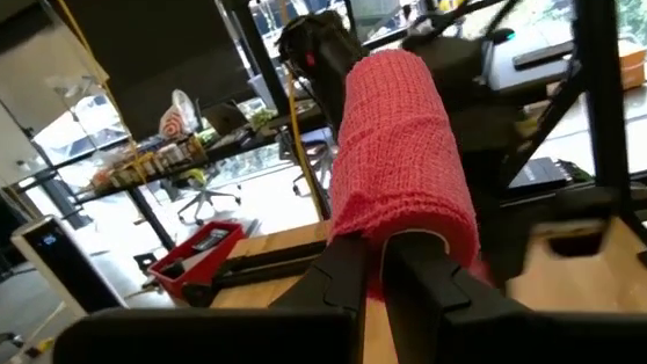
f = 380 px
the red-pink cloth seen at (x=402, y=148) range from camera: 0.3ft
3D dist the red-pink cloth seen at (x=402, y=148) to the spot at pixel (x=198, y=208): 12.8ft
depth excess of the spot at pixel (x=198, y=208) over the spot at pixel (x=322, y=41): 10.9ft
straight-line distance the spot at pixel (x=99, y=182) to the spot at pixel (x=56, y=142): 7.3ft
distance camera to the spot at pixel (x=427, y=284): 0.2ft
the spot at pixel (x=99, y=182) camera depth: 8.3ft
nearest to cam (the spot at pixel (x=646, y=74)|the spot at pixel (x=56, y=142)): the spot at pixel (x=646, y=74)
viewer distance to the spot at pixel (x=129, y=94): 12.2ft
